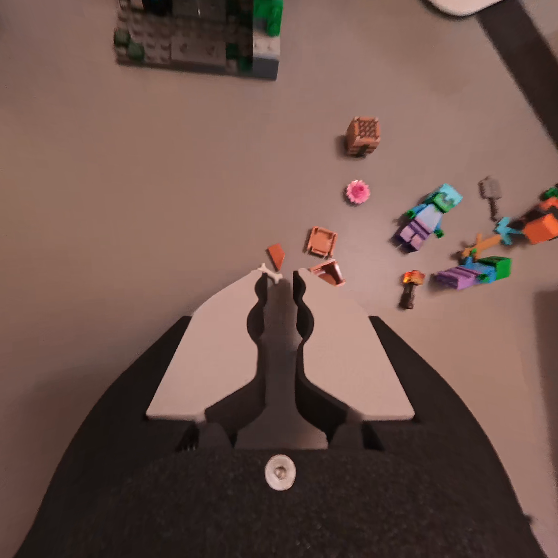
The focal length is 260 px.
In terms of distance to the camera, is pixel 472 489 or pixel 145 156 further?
pixel 145 156

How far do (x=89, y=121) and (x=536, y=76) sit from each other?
1.048 feet

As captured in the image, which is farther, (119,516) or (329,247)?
(329,247)

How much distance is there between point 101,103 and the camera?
0.158 metres

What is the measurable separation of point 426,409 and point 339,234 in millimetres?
118

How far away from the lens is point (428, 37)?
198 millimetres

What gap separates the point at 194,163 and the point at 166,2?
95 millimetres

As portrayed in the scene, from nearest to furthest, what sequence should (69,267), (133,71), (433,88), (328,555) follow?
(328,555) → (69,267) → (133,71) → (433,88)

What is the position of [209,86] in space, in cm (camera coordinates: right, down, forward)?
(-4.4, -12.1, 16.9)

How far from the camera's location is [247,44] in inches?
6.72

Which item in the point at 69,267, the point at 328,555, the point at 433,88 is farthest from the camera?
the point at 433,88

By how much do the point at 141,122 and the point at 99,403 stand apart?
161 millimetres

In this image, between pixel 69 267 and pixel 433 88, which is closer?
pixel 69 267

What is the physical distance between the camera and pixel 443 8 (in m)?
0.199

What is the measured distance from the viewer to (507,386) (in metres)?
0.164

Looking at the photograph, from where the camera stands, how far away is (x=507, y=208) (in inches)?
7.25

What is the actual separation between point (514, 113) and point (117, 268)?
0.294 meters

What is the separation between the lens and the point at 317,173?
0.556ft

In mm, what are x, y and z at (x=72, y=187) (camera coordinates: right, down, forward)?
(-115, -51, 148)

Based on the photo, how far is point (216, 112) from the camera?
0.167m

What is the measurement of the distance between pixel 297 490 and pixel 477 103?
26.5cm

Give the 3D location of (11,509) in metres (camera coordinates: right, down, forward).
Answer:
(-0.128, 0.111, 0.121)

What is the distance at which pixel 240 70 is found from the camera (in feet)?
0.553
